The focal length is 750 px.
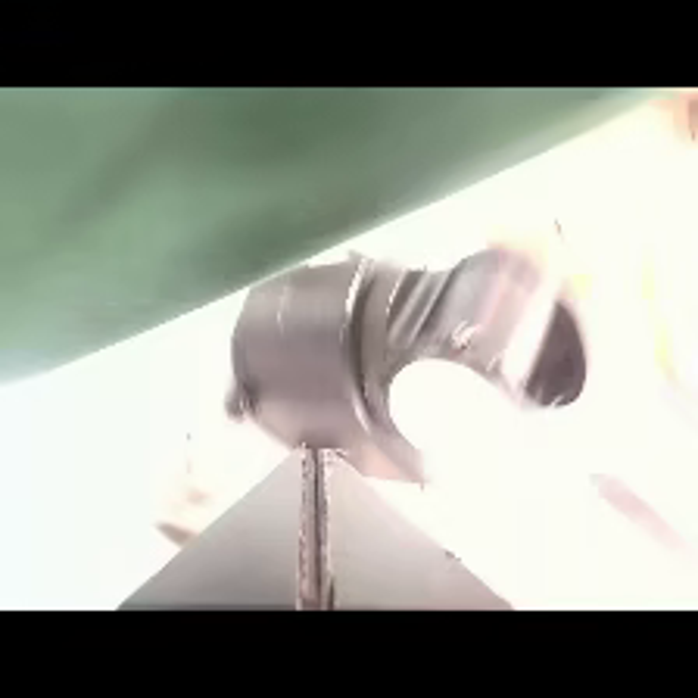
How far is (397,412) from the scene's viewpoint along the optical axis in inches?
15.12

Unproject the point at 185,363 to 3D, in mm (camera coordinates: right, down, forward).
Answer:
(-72, 1, 384)

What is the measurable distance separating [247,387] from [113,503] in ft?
0.34

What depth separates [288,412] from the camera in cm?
41.6

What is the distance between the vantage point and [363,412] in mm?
396

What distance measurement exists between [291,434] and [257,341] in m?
0.06

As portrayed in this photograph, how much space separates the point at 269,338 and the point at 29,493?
0.15 metres

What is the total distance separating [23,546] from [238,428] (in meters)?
0.14

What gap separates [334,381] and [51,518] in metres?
0.16

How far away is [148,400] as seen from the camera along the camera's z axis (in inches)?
14.35

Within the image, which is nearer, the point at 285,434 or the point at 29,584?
the point at 29,584

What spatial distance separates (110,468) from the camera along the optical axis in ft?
1.13

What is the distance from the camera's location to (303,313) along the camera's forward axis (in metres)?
0.40

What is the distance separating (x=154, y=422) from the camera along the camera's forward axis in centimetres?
36.7

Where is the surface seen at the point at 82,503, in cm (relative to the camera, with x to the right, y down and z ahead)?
(-10.7, 6.3, 33.0)

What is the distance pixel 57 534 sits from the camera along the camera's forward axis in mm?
319

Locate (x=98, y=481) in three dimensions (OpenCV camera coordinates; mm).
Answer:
(-103, 54, 338)

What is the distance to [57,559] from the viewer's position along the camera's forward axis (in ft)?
1.04
